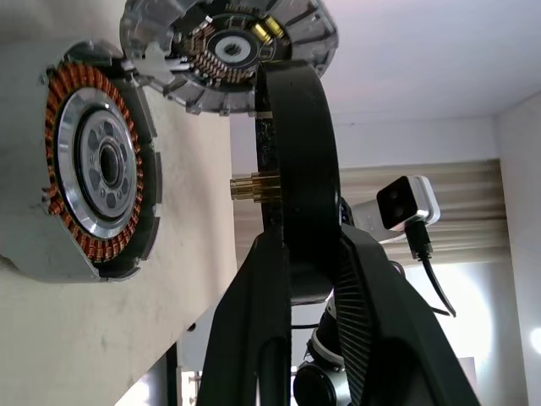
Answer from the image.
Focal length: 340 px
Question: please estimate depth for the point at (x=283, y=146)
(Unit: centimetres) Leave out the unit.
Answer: 8.5

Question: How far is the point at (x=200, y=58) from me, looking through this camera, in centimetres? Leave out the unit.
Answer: 14.2

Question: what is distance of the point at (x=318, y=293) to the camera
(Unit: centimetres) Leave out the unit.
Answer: 9.3

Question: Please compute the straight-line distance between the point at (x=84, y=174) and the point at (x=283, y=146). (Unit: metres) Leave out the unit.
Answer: 0.075

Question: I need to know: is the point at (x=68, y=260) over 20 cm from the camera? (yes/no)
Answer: no

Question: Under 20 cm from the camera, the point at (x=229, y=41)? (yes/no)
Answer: yes

